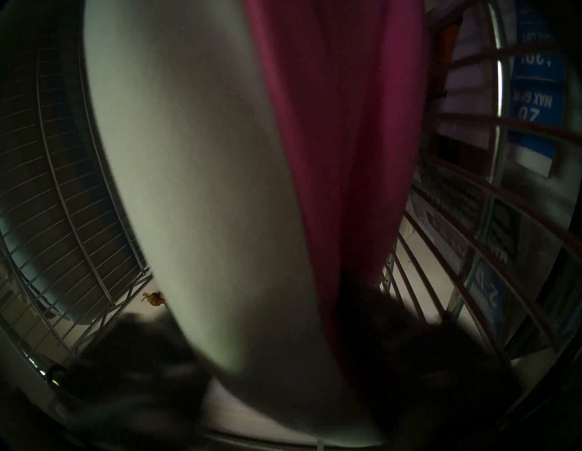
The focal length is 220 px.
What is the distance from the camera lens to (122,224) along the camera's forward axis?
314mm

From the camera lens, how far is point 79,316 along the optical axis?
0.759ft

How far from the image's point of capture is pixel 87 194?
25.5 centimetres

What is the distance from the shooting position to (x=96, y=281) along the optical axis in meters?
0.264

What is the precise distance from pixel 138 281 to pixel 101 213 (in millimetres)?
125

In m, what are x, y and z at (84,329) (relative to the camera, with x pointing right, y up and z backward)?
(-0.272, -0.140, -0.236)

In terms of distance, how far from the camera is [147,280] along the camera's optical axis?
1.131 feet

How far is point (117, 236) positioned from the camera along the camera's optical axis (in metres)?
0.302

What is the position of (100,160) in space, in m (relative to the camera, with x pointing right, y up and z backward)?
(-0.266, 0.089, -0.271)

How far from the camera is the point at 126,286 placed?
0.316 m

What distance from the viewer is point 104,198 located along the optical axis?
0.921 feet

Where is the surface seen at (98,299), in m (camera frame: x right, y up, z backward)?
(-0.263, -0.105, -0.263)

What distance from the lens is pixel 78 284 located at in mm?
236
